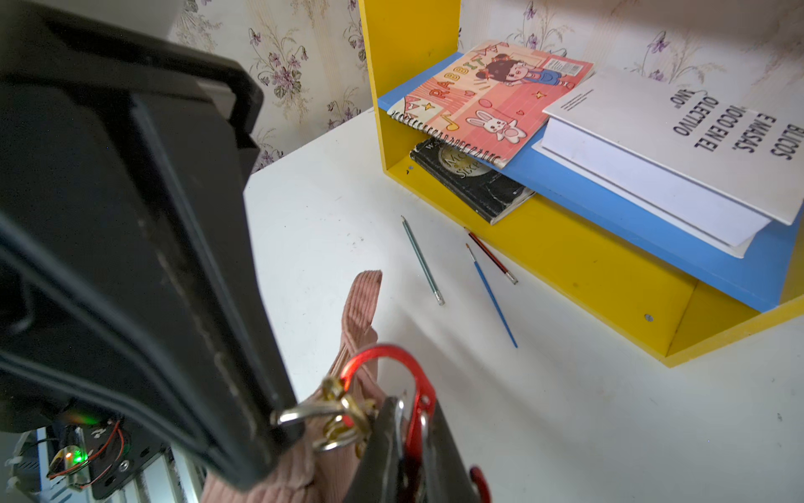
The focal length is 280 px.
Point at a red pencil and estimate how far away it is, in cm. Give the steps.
Location: (473, 236)
Opposite edges: (466, 228), (516, 283)
Size in the image = √((516 − 466)² + (283 − 228)²) = 74 px
True size ≈ 11.2 cm
Distance from the camera = focal length × true size / size in the image = 280 × 11.2 / 74 = 42.4 cm
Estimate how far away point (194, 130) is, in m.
0.066
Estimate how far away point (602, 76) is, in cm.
35.5
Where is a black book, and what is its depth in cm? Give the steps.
Location: (481, 185)
Opposite edges: (412, 151), (514, 209)
Size in the image = √((514 − 412)² + (209 − 151)²) = 117 px
True size ≈ 21.8 cm
Distance from the camera = focal length × true size / size in the image = 280 × 21.8 / 117 = 52.2 cm
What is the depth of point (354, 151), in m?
0.607
